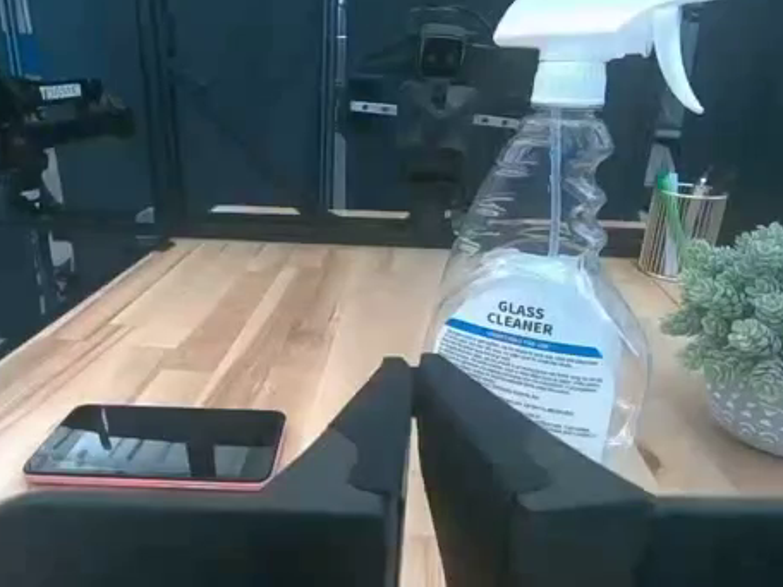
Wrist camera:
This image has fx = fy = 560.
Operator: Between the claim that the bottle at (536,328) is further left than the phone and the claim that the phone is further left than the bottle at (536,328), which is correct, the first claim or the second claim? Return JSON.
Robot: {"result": "the second claim"}
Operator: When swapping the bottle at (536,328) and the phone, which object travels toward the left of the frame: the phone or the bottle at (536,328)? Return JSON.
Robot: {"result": "the bottle"}
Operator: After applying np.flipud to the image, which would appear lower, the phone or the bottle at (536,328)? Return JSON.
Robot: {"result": "the bottle"}
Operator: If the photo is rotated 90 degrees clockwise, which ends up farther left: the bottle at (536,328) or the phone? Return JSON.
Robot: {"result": "the phone"}
